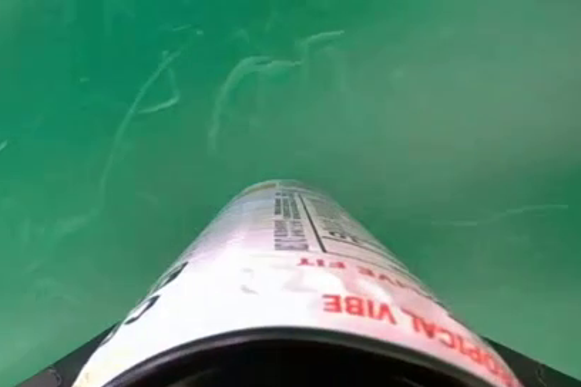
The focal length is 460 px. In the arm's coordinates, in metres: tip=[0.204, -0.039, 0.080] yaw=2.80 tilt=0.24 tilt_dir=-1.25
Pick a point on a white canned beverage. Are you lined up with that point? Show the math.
White canned beverage: pixel (292, 286)
Where the gripper would land: (292, 336)
Offset right in the image ≈ 0.002 m
Offset up in the image ≈ 0.020 m
Image right, in the arm's axes = (cos(yaw), sin(yaw)) = (cos(2.80), sin(2.80)) = (-0.942, 0.335)
Image up, in the arm's axes = (-sin(yaw), cos(yaw)) = (-0.335, -0.942)
Move = offset right × image right + offset up × image up = 0.002 × (-0.942, 0.335) + 0.020 × (-0.335, -0.942) = (-0.009, -0.018) m
Goal = tip + move = (0.204, -0.039) + (-0.009, -0.018) = (0.195, -0.057) m
Length of the move = √((-0.009)² + (-0.018)²) = 0.02012 m
Lined up (within 0.02 m)? 0.02012 ≥ 0.02, so no
